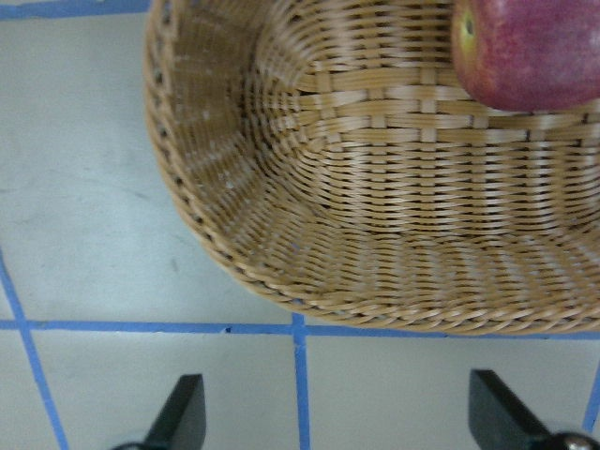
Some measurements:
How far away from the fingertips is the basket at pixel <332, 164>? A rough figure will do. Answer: 0.15 m.
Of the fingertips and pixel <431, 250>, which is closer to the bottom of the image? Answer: The fingertips.
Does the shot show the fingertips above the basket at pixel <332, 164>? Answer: No.
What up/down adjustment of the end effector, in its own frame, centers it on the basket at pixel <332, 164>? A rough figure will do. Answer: Up: 0.08 m.
